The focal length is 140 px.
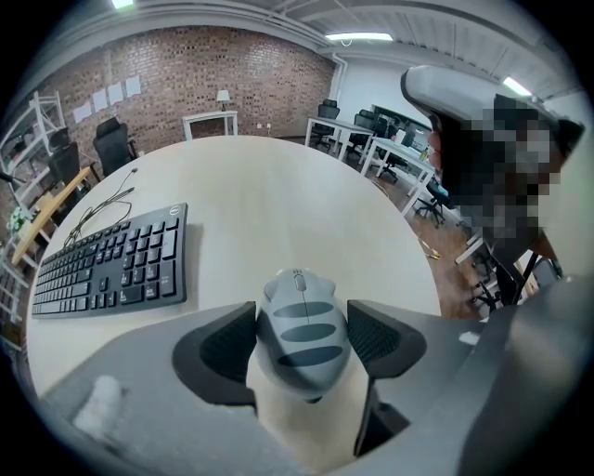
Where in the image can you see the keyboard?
(110,263)

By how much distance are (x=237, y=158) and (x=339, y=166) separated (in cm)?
29.5

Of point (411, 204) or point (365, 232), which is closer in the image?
point (365, 232)

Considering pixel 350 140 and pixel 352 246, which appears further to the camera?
pixel 350 140

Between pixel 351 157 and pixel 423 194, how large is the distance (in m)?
1.82

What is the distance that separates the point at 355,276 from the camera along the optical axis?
6.14 inches

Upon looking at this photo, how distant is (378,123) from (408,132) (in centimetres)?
92.7

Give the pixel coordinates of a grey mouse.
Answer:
(303,320)

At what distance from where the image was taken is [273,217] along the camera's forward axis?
0.663 feet

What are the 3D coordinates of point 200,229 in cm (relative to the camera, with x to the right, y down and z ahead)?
(-13.3, -0.5, 16.7)

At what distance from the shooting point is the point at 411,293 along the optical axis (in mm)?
147

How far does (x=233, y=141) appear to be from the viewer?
458mm

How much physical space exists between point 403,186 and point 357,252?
3.14 metres

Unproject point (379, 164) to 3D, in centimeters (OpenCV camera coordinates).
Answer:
(187.3, -161.1, 280.4)

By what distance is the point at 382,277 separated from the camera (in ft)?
0.52

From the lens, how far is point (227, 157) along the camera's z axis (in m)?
0.34

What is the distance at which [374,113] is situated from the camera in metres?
2.60

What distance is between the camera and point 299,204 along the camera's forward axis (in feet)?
0.76

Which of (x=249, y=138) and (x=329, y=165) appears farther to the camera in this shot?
(x=249, y=138)
